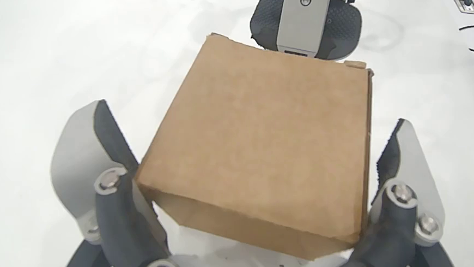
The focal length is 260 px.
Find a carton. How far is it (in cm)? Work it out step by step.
Location: (265, 135)
Endpoints: (158, 127), (368, 167)
Size in the image = sqrt((368 - 158)^2 + (167 - 127)^2) = 214 px
Actual size ≈ 8.0 cm
Distance = focal length * actual size / size in the image = 260 * 8.0 / 214 = 9.7 cm
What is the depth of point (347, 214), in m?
0.084
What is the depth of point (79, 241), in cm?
14.7
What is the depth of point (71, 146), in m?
0.080
